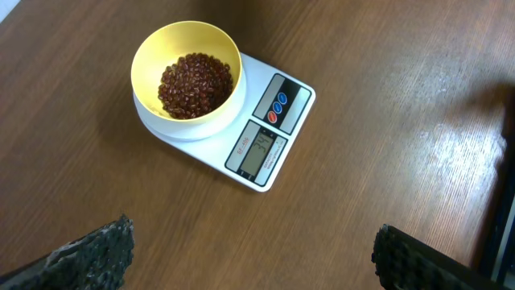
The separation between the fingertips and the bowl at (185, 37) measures 283 mm.
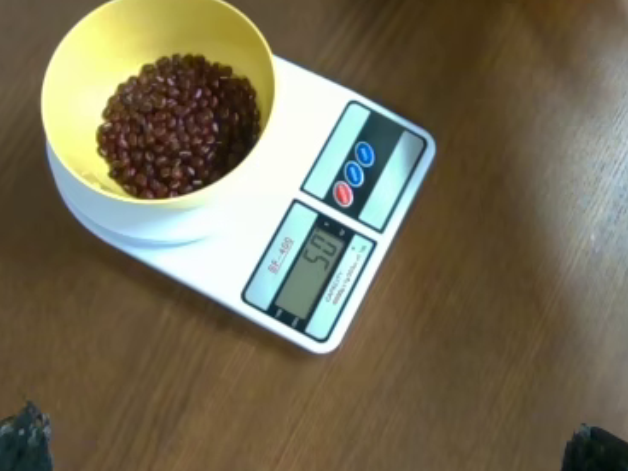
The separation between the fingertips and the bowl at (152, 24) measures 282 mm.
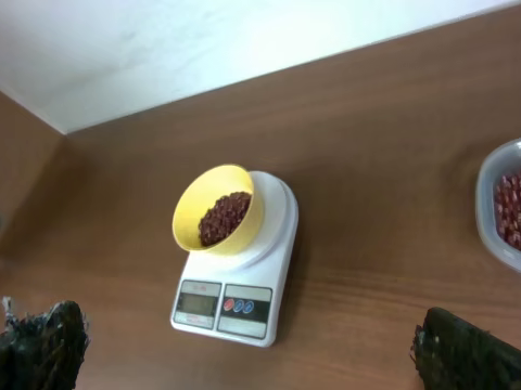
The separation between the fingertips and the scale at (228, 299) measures 342 mm.
